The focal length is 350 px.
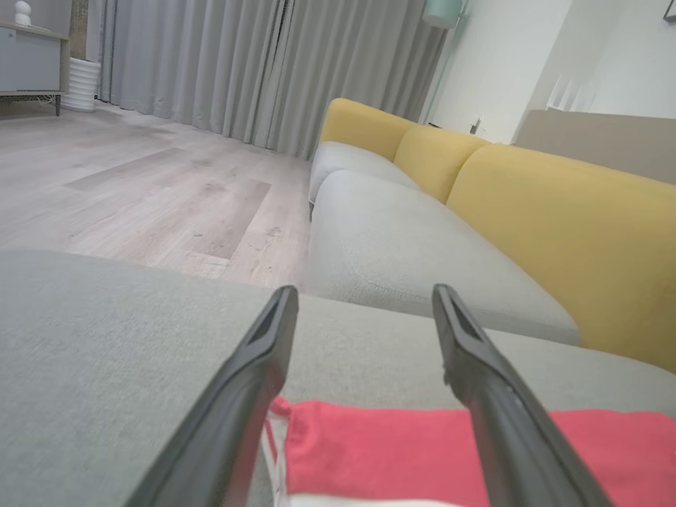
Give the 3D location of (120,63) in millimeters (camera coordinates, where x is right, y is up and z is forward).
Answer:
(-1976, 1730, 3251)

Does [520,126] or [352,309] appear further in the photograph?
[520,126]

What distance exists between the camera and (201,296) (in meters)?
0.372

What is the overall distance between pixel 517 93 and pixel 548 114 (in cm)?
38.3

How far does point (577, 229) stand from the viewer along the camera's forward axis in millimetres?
843

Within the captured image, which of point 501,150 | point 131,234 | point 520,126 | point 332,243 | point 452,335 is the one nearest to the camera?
point 452,335

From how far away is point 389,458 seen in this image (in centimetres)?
20.3

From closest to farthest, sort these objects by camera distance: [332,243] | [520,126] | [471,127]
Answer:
[332,243] < [520,126] < [471,127]

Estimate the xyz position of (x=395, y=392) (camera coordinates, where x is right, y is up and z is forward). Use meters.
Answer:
(0.050, -0.122, 0.293)

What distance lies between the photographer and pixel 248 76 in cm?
335.7

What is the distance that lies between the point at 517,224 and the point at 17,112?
2.928 m

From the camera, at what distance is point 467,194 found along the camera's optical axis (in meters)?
1.489

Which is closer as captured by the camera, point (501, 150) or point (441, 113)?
point (501, 150)

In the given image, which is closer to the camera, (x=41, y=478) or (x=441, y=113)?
(x=41, y=478)

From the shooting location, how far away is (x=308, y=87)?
3.439 meters

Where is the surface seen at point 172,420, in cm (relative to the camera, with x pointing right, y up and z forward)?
(-10.7, -10.9, 22.2)

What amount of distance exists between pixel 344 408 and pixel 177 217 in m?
1.397

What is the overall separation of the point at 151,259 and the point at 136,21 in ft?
10.291

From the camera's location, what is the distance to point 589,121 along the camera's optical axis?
1290 mm

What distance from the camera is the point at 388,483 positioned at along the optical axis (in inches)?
7.34

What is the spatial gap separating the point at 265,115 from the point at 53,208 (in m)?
2.593

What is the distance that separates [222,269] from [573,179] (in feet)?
3.655

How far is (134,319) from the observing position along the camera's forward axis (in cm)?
30.7
